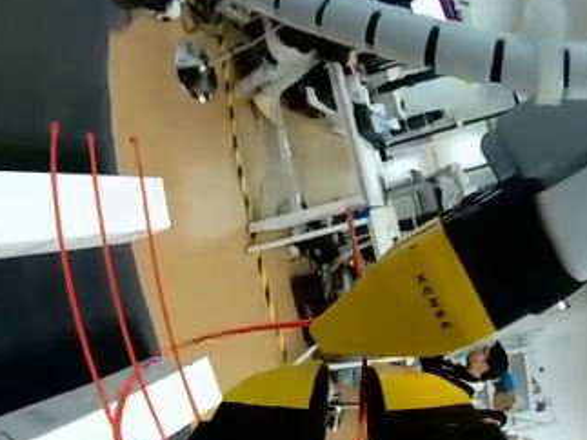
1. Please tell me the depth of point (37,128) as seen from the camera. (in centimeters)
40 cm
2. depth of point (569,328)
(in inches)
140 in
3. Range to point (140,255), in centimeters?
144 cm
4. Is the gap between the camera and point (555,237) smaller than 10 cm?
yes
